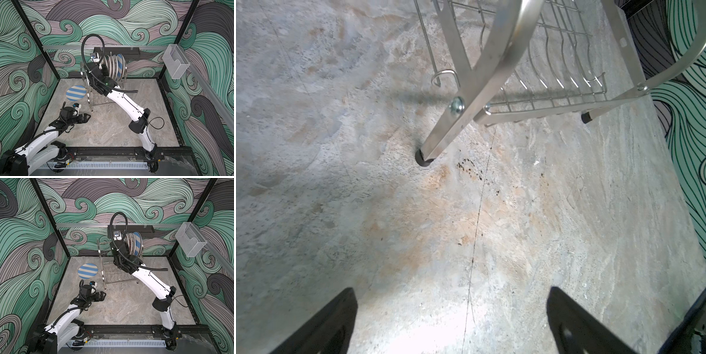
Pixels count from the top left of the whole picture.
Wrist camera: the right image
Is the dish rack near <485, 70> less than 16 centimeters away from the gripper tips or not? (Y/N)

Y

